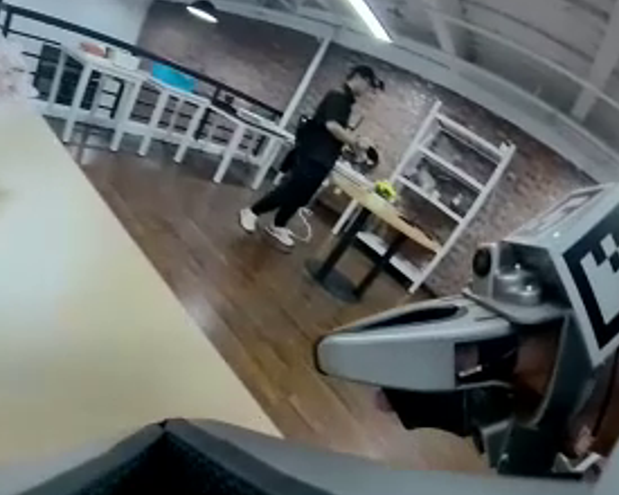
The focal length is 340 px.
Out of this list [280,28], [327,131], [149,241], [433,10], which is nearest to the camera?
[149,241]

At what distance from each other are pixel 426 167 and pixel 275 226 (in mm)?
2488

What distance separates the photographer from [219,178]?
139.00 inches

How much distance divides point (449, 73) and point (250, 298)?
422.5cm

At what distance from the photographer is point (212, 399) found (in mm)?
296

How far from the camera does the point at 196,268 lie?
6.184ft

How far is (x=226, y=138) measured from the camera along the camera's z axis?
4787 mm

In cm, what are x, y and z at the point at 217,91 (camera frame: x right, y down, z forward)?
(-109.3, -209.4, 417.4)

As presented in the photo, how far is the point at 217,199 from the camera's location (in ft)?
10.02

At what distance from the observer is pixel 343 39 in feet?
16.43

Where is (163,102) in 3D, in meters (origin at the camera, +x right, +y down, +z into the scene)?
(-1.301, -1.426, 2.881)

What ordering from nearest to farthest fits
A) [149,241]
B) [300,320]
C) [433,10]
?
[149,241] < [300,320] < [433,10]

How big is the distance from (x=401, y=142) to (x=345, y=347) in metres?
5.07

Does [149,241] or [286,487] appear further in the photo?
[149,241]

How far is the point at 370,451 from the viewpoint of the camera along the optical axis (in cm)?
154.2

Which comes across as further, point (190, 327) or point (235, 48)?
point (235, 48)

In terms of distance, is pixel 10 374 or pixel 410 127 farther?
pixel 410 127

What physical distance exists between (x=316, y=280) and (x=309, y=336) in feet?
2.68

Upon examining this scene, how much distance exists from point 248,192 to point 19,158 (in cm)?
348.4

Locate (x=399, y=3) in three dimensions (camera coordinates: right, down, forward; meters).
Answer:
(1.301, -2.848, 3.831)

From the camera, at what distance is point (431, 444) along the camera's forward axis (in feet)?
6.25

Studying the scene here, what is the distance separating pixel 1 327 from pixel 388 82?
548.0cm

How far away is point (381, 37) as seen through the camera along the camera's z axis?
13.237 feet
